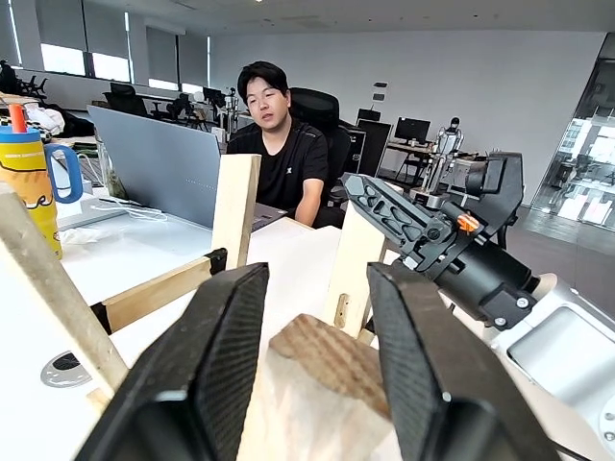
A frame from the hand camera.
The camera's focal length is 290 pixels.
distance camera to the spot at column 258, row 120 - 109.6 centimeters.
distance camera to the spot at column 203, row 138 - 51.9 centimeters.
distance camera to the spot at column 42, row 434 - 24.9 centimeters.
distance camera to the spot at column 501, row 266 - 18.1 centimeters.
distance camera to the spot at column 316, row 145 - 117.7 centimeters.
distance camera to the spot at column 517, row 179 - 16.9 centimeters.
depth of the spot at column 206, row 180 - 58.5 centimeters.
